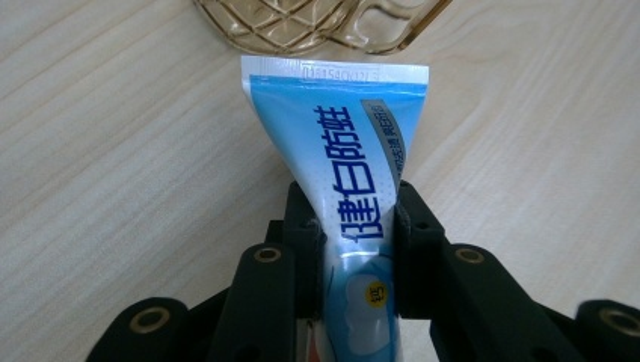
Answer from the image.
The z-distance from the camera to pixel (x=583, y=133) is 6.0 inches.
The image puts pixel (x=154, y=198) at a depth of 4.7 inches.
By my estimate, pixel (x=360, y=343) is 2.9 inches from the camera.
Seen from the camera, pixel (x=311, y=199) lies at a depth of 3.2 inches.
Of pixel (x=547, y=303) and pixel (x=385, y=269), the camera is closer to pixel (x=385, y=269).
